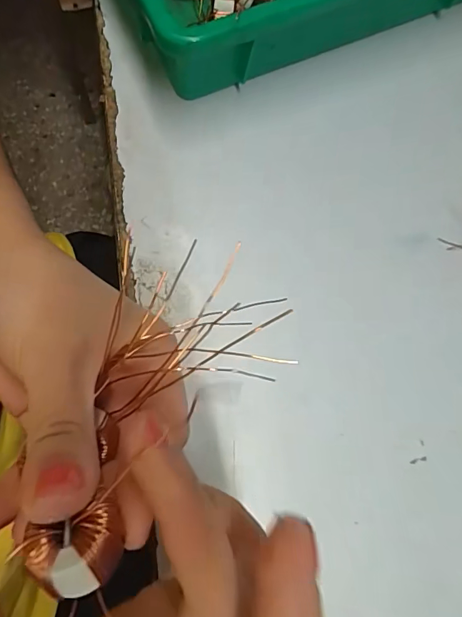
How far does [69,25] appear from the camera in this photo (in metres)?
0.976

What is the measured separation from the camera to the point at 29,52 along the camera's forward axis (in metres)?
1.078

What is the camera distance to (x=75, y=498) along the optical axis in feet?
0.345

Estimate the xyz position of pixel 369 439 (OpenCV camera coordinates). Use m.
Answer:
(0.058, 0.055, 0.220)

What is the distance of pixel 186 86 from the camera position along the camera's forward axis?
0.237 metres

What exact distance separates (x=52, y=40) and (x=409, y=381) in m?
1.280

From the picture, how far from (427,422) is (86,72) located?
3.858ft

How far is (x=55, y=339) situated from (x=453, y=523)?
18.9cm

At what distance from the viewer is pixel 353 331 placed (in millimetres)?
228

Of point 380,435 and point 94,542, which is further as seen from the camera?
point 380,435

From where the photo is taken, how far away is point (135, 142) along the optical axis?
9.45 inches

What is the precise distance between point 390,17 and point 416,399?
0.225 metres

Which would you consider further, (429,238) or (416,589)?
(429,238)

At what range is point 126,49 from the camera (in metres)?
0.257

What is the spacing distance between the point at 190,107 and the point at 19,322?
18.3cm

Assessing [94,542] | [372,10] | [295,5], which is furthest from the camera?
[372,10]

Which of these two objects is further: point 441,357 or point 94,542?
point 441,357

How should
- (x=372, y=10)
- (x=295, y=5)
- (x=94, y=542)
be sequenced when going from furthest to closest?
(x=372, y=10)
(x=295, y=5)
(x=94, y=542)

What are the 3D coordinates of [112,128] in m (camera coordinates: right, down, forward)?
(-0.076, -0.116, 0.242)

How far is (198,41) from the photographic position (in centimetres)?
19.2

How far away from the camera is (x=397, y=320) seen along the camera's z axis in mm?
237

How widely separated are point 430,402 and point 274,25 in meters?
0.200

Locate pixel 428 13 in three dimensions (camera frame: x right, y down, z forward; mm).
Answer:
(125, -196, 274)
